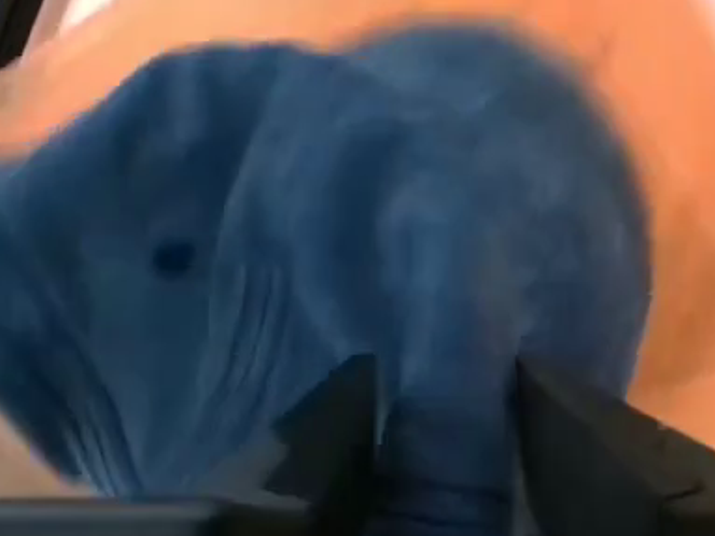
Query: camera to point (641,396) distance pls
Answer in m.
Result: 0.190 meters
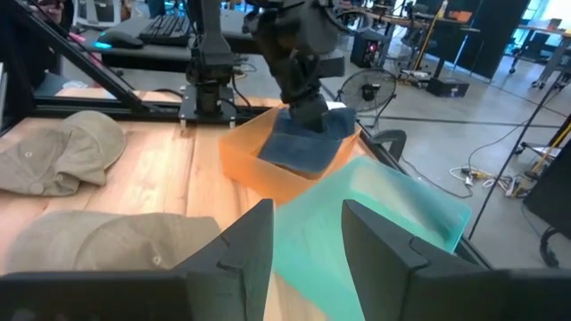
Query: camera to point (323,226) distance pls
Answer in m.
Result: 0.432 meters
